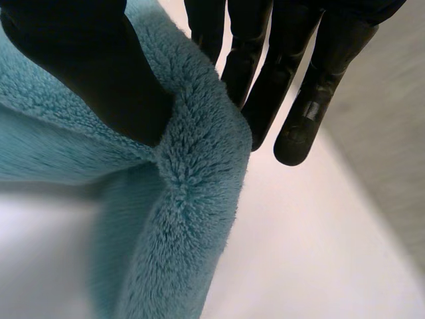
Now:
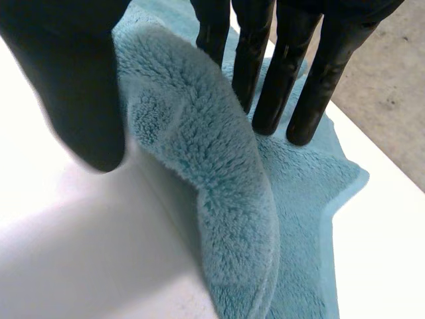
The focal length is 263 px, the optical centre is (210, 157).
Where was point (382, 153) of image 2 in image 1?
[327, 152]
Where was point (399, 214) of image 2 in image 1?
[320, 206]
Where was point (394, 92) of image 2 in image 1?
[345, 99]
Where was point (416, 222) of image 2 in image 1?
[334, 215]
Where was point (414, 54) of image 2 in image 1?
[365, 67]
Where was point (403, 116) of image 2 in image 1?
[349, 122]
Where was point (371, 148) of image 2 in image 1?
[318, 147]
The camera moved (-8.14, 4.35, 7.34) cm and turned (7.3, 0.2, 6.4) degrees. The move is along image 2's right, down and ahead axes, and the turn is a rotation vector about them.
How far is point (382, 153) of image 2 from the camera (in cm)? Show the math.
Match in image 1: (327, 152)
Lens distortion: small
Without the rotation = (327, 152) rotated by (-7.3, -0.2, -6.4) degrees = (327, 173)
Shift in x = 327 - 382 = -55 px
Pixels from centre = 327 - 210 = 117 px
Depth = (focal length * move right - pixels from centre * move ahead) / shift = (263 * (-8.14) - 117 * 7.34) / (-55) = (-2140.82 - 858.78) / (-55) = -2999.6 / (-55) = 54.5 cm
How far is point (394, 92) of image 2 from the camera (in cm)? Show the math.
Match in image 1: (345, 99)
Lens distortion: small
Without the rotation = (345, 99) rotated by (-7.3, -0.2, -6.4) degrees = (335, 119)
Shift in x = 335 - 394 = -59 px
Pixels from centre = 335 - 210 = 125 px
Depth = (focal length * move right - pixels from centre * move ahead) / shift = (263 * (-8.14) - 125 * 7.34) / (-59) = (-2140.82 - 917.5) / (-59) = -3058.32 / (-59) = 51.8 cm
